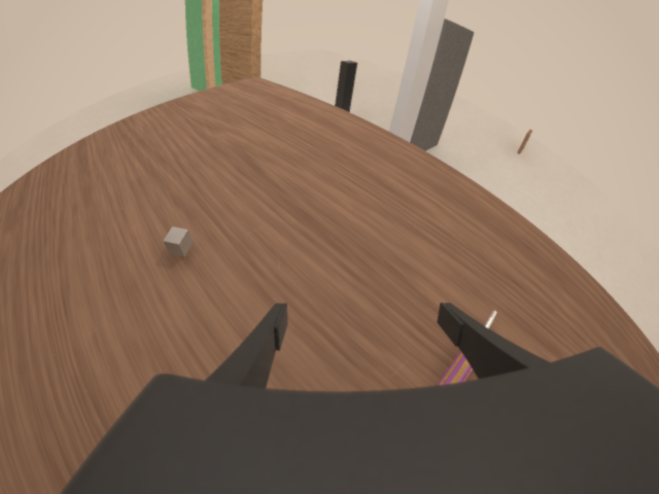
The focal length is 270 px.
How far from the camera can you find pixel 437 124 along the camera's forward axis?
1.821 metres

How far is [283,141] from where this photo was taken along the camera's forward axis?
1.218 ft

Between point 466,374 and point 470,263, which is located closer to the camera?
point 466,374

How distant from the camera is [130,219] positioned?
245 mm

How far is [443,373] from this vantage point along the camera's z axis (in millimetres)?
181

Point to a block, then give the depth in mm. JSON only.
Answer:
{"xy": [178, 241], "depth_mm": 212}

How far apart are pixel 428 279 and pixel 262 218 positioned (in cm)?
17.1

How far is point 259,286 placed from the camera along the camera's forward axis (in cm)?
21.5

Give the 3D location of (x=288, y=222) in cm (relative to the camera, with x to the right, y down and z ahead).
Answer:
(-4.0, -2.4, 26.5)

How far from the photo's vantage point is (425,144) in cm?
190.3

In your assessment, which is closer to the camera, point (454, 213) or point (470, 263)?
point (470, 263)

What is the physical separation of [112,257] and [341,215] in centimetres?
24.2

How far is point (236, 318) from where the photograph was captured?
19.4 cm

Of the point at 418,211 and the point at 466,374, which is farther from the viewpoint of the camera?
the point at 418,211

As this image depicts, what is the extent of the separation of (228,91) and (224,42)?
1.222 m

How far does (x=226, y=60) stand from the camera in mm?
1336

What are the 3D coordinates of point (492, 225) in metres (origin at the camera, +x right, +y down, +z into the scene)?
(0.207, -0.027, 0.303)

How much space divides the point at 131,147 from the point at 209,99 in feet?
0.709
